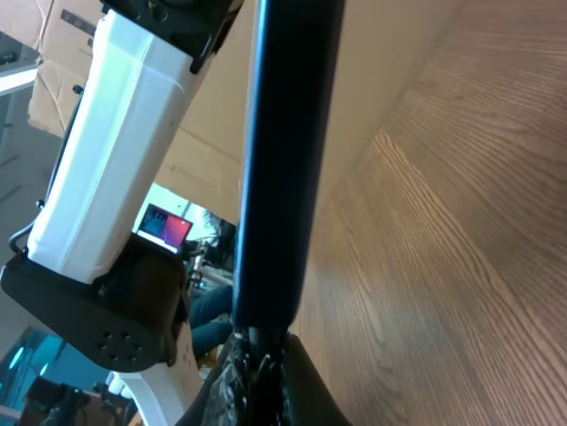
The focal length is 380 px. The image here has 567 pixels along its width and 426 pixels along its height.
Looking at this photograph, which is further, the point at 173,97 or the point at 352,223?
the point at 352,223

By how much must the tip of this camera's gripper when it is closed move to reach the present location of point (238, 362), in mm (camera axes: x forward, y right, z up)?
(-23, -6, 6)

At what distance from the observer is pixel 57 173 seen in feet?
0.799

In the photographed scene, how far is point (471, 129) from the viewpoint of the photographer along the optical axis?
51.9cm

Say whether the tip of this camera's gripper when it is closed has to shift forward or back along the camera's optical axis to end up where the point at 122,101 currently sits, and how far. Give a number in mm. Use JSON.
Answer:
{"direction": "forward", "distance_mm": 120}

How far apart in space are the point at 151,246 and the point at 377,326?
12.57 inches

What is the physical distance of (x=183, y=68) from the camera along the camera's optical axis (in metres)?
0.206

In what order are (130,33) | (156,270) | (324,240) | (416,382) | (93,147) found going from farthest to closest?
(324,240)
(416,382)
(156,270)
(93,147)
(130,33)

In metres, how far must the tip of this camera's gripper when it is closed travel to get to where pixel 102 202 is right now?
0.195

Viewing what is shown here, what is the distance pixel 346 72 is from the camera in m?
0.783

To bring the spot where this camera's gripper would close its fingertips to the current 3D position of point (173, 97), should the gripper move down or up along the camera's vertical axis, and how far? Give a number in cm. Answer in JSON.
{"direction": "up", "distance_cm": 10.0}

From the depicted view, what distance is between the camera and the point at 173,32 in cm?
19.6

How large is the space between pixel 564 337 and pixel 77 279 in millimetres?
362

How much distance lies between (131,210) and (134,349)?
0.364 feet

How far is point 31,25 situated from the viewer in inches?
29.54

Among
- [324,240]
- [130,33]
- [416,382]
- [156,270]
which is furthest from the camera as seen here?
[324,240]

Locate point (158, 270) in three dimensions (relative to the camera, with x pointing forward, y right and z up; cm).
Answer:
(31.9, -10.4, -4.8)

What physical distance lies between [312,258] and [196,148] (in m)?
0.363

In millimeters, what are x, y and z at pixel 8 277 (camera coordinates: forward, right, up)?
(257, -189, -44)

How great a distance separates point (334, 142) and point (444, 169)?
35.0 centimetres

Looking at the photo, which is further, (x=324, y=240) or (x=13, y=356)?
(x=13, y=356)

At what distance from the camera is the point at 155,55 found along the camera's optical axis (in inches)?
7.95

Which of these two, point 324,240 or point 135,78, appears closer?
point 135,78

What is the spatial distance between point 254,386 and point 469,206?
44.4cm

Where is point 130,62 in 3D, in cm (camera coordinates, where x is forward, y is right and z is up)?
(20.5, -8.3, 8.2)

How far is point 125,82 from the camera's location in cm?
20.9

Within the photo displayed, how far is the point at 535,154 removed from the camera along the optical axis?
0.396 metres
